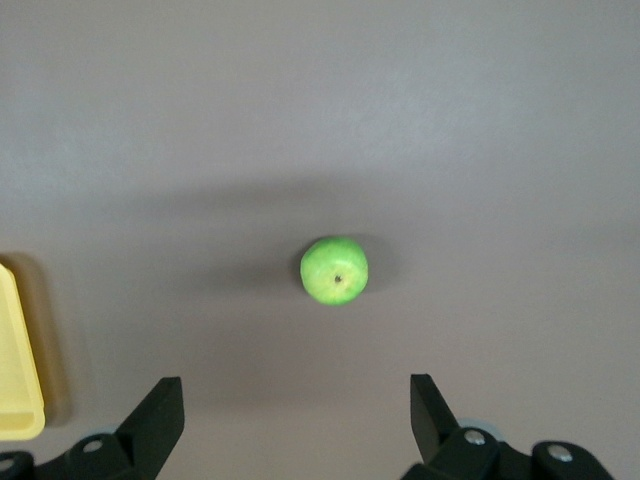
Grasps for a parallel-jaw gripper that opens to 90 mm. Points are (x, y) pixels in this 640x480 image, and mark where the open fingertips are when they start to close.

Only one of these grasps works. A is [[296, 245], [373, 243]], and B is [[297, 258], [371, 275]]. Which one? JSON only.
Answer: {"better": "B", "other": "slips"}

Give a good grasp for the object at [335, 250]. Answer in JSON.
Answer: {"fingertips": [[294, 265], [372, 272]]}

